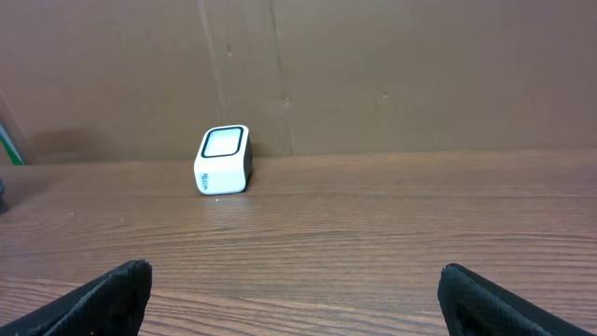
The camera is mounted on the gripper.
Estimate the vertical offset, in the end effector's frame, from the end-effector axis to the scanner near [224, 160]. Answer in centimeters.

down 13.2 cm

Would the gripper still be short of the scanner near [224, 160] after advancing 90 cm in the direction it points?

no

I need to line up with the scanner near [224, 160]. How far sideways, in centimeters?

left 12.5 cm

